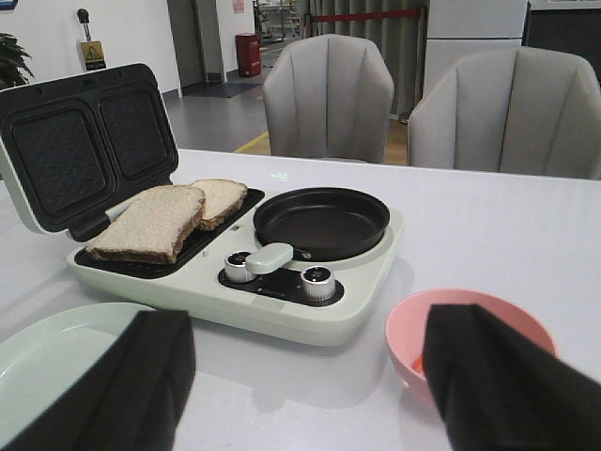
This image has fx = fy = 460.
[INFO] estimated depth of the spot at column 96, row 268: 51.1 centimeters
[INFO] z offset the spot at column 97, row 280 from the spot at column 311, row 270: 7.0 centimeters
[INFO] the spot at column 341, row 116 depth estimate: 181.3 centimeters
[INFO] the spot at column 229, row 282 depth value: 46.5 centimeters
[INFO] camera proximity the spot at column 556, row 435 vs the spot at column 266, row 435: The spot at column 556, row 435
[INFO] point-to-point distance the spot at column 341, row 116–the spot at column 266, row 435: 155.5 centimeters
